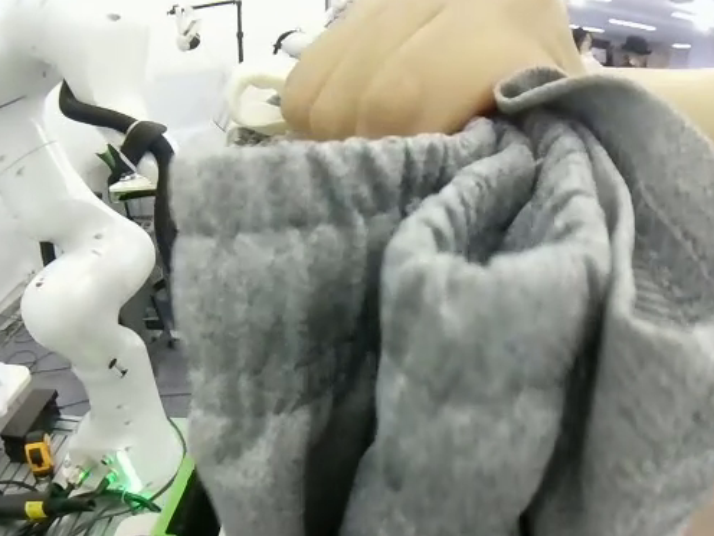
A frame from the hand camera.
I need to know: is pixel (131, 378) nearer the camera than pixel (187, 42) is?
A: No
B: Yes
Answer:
B
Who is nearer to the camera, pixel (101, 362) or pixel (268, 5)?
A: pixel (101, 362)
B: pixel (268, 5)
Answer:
A
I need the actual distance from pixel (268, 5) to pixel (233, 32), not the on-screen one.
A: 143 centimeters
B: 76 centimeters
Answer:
A
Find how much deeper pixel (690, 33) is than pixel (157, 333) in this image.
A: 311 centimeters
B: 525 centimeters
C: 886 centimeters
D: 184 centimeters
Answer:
D
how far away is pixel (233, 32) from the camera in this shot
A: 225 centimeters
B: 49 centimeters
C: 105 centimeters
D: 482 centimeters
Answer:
A
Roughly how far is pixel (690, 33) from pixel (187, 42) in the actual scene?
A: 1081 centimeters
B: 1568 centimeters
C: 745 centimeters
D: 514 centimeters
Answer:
D
